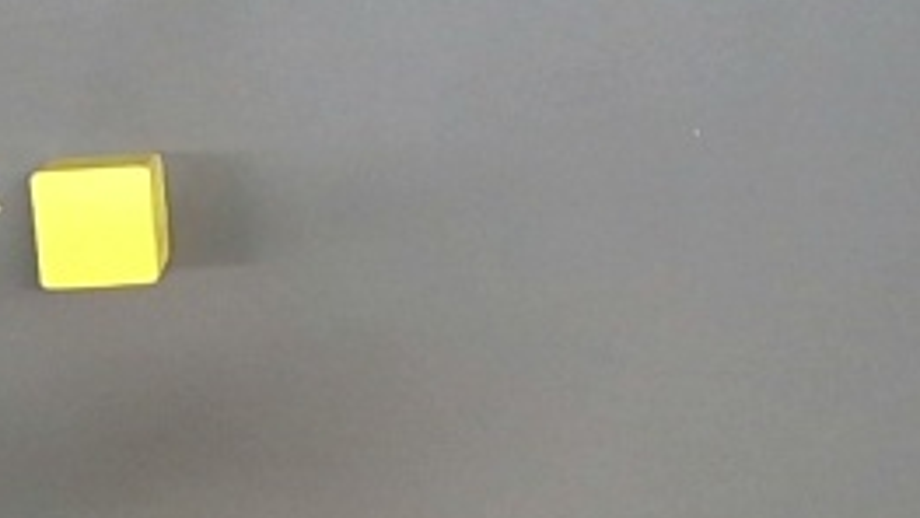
Query: To pick up the yellow block at column 96, row 208, how wide is it across?
A) 3.4 cm
B) 8.3 cm
C) 5.3 cm
Result: C) 5.3 cm
